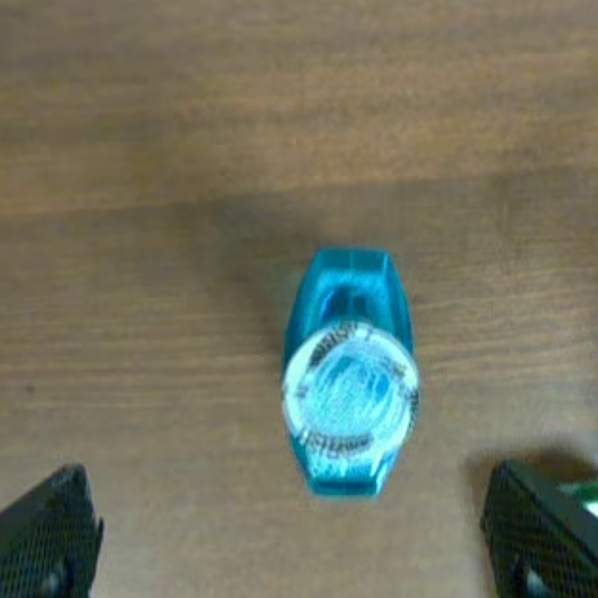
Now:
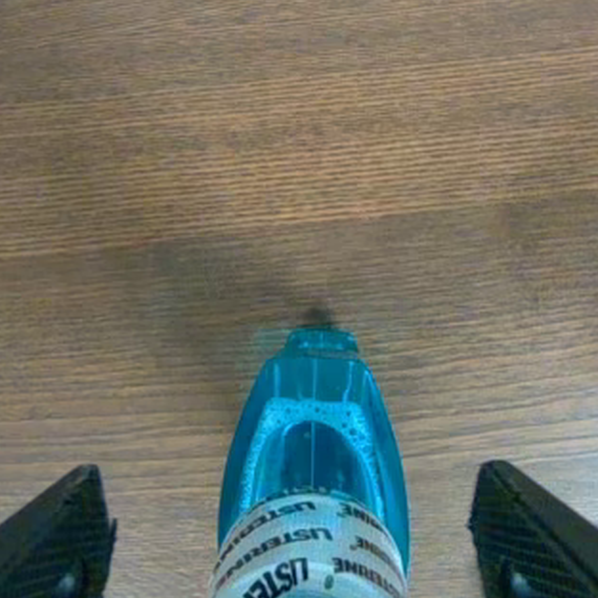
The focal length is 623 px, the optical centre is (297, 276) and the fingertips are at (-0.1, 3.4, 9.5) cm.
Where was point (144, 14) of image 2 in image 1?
[207, 16]
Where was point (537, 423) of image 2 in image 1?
[517, 351]
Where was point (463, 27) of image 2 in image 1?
[464, 32]
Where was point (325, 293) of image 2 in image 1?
[349, 241]
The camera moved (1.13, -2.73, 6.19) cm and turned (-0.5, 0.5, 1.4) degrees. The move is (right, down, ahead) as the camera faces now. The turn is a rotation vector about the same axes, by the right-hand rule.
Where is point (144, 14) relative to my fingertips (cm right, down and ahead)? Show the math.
Same point in image 1: (207, 16)
Lens distortion: small
With the camera's turn undone = (207, 16) rotated by (0.5, -0.5, -1.4) degrees = (195, 12)
Disparity in x = 195 - 144 = 51 px
Pixels from centre = 195 - 297 = -102 px
Depth = (focal length × move right - pixels from centre × move ahead) / disparity = (623 × 1.13 - (-102) × 6.19) / 51 = (703.99 - (-631.38)) / 51 = 1335.37 / 51 = 26.2 cm
Right of the camera = (x - centre x) × depth / focal length = (144 - 297) × 26.2 / 623 = -6.4 cm
Down from the camera = (y - centre y) × depth / focal length = (14 - 276) × 26.2 / 623 = -11.0 cm
Offset = (right, down, depth) - fingertips = (-6.4, -11.0, 26.2) - (-0.1, 3.4, 9.5) = (-6.3, -14.4, 16.7) cm
Between the fingers? no
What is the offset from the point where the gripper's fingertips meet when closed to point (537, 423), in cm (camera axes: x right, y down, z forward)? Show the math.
Same point in image 1: (517, 351)
Lens distortion: small
With the camera's turn undone = (517, 351) rotated by (0.5, -0.5, -1.4) degrees = (512, 340)
Disparity in y = 340 - 423 = -83 px
Pixels from centre = 340 - 276 = 64 px
Depth = (focal length × move down - pixels from centre × move ahead) / disparity = (623 × (-2.73) - 64 × 6.19) / (-83) = (-1700.79 - 396.16) / (-83) = -2096.95 / (-83) = 25.3 cm
Right of the camera = (x - centre x) × depth / focal length = (537 - 297) × 25.3 / 623 = 9.7 cm
Down from the camera = (y - centre y) × depth / focal length = (423 - 276) × 25.3 / 623 = 6.0 cm
Offset = (right, down, depth) - fingertips = (9.7, 6.0, 25.3) - (-0.1, 3.4, 9.5) = (9.8, 2.6, 15.8) cm
Between the fingers? no
